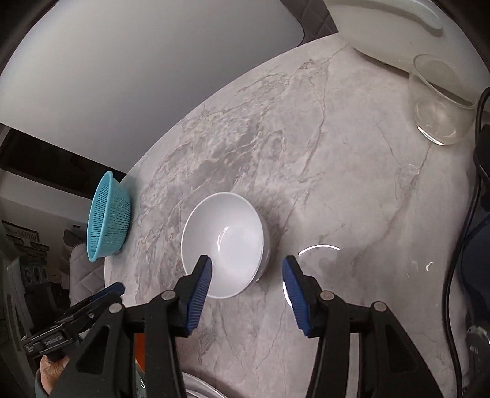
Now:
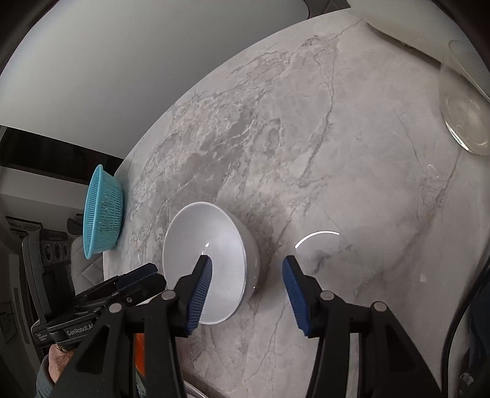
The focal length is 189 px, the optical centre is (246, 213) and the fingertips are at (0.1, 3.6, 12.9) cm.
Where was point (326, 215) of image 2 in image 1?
[322, 202]
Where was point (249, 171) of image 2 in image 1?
[257, 172]
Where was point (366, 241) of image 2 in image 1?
[356, 220]
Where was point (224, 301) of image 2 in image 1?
[239, 282]
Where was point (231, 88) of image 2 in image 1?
[239, 105]
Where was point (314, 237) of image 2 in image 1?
[313, 220]
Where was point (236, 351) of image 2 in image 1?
[248, 336]
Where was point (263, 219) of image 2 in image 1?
[271, 210]
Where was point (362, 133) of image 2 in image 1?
[348, 138]
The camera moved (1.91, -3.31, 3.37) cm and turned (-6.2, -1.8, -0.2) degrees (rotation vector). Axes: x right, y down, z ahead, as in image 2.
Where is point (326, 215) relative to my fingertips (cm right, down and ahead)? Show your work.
Same point in image 1: (322, 202)
Lens distortion: small
With the camera's turn undone = (322, 202) rotated by (6.2, 1.8, 0.2) degrees = (330, 181)
Parallax in y = 181 - 215 = -34 px
Pixels from centre = 181 - 213 = -32 px
Depth = (focal length * move down - pixels from centre * move ahead) / parallax = (189 * (-3.31) - (-32) * 3.37) / (-34) = (-625.59 - (-107.84)) / (-34) = -517.75 / (-34) = 15.2 cm
Right of the camera: about 6.9 cm
Down from the camera: about 0.2 cm
From the fingertips = (right, down, depth) - fingertips = (6.9, 0.2, 15.2) - (0.1, 3.6, 12.9) = (6.8, -3.4, 2.3) cm
Would closing now pinch that exact spot? no
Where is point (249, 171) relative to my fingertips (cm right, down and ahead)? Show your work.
Same point in image 1: (257, 172)
Lens distortion: small
With the camera's turn undone = (257, 172) rotated by (6.2, 1.8, 0.2) degrees = (264, 150)
Parallax in y = 150 - 171 = -21 px
Pixels from centre = 150 - 213 = -63 px
Depth = (focal length * move down - pixels from centre * move ahead) / parallax = (189 * (-3.31) - (-63) * 3.37) / (-21) = (-625.59 - (-212.31)) / (-21) = -413.28 / (-21) = 19.7 cm
Right of the camera = (x - centre x) * depth / focal length = (249 - 246) * 19.7 / 189 = 0.3 cm
Down from the camera = (y - centre y) * depth / focal length = (171 - 213) * 19.7 / 189 = -4.4 cm
From the fingertips = (right, down, depth) - fingertips = (0.3, -4.4, 19.7) - (0.1, 3.6, 12.9) = (0.2, -8.0, 6.8) cm
Would closing now pinch that exact spot? no
